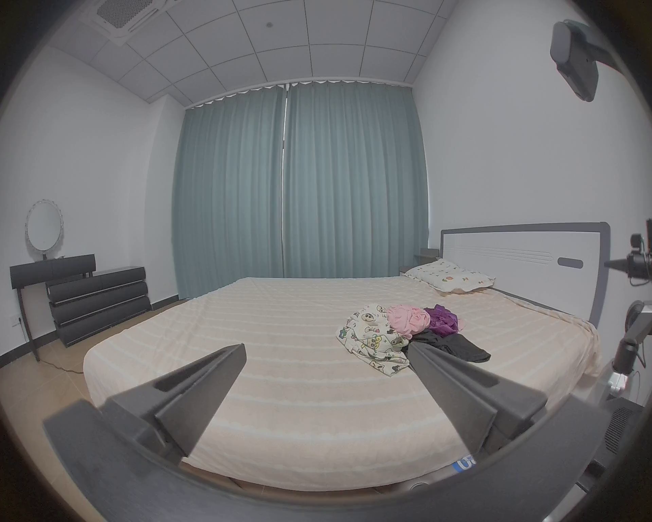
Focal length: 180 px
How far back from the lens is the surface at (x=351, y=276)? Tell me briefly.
Looking through the camera, the surface at (x=351, y=276) is about 197cm away.
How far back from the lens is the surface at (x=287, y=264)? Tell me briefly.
Looking through the camera, the surface at (x=287, y=264) is about 197cm away.
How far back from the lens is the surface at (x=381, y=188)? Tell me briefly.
Looking through the camera, the surface at (x=381, y=188) is about 185cm away.
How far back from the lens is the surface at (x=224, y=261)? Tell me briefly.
Looking through the camera, the surface at (x=224, y=261) is about 200cm away.
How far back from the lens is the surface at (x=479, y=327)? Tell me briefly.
Looking through the camera, the surface at (x=479, y=327) is about 54cm away.
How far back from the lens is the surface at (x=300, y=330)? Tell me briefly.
Looking through the camera, the surface at (x=300, y=330) is about 64cm away.
